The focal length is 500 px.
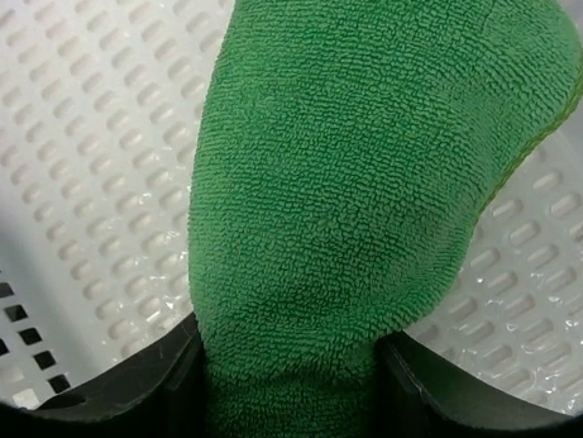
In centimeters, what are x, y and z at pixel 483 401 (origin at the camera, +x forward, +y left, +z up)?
(7.2, -2.9, -2.7)

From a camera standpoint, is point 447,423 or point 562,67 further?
point 562,67

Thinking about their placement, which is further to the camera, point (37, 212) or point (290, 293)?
point (37, 212)

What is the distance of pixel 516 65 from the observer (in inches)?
4.33

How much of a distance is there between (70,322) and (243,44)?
158mm

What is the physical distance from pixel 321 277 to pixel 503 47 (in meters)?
0.063

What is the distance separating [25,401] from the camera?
20.0 cm

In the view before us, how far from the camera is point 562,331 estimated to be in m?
0.169

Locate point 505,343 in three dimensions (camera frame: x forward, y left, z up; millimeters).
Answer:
(173, -76, -44)

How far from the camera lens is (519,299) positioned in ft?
0.566

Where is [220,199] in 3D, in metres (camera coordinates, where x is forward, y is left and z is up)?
(0.108, 0.015, 0.004)

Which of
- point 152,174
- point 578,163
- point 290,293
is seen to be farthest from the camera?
point 152,174

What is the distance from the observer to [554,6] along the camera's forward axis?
0.114 m

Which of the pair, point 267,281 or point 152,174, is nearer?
point 267,281

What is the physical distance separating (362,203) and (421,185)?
14mm

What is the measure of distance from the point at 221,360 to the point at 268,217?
33 mm

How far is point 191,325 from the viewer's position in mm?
115

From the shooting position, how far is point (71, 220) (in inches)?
8.62

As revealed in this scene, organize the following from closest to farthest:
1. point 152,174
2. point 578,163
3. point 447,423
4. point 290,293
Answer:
point 447,423
point 290,293
point 578,163
point 152,174

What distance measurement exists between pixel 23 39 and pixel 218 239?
0.176 meters

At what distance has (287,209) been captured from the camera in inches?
4.06

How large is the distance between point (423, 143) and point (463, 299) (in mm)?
92

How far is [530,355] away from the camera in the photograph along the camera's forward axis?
17.1 cm
